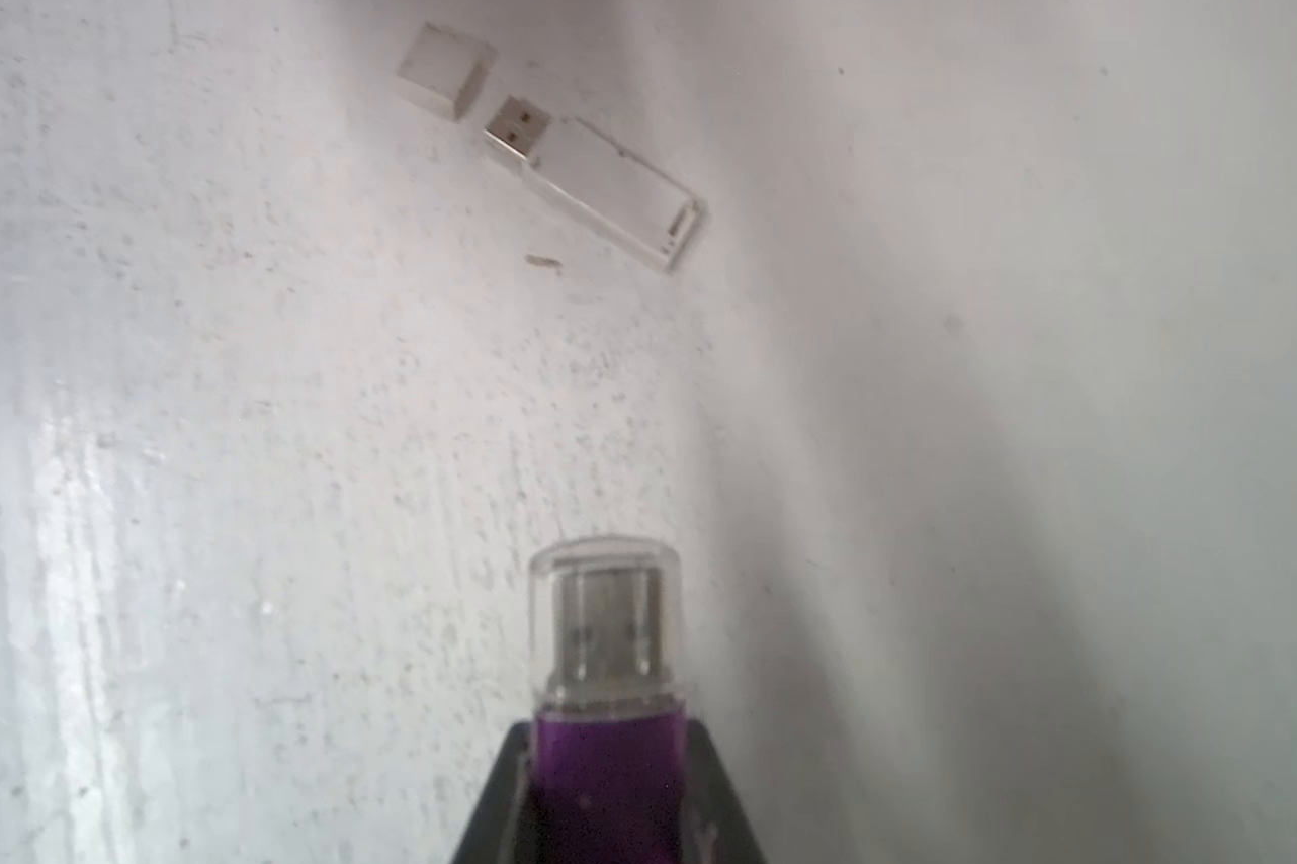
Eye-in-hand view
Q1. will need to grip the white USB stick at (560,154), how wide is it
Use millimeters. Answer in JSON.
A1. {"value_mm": 20}

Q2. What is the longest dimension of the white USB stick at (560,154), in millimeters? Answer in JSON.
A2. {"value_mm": 54}

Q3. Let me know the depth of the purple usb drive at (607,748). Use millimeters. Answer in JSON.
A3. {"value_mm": 78}

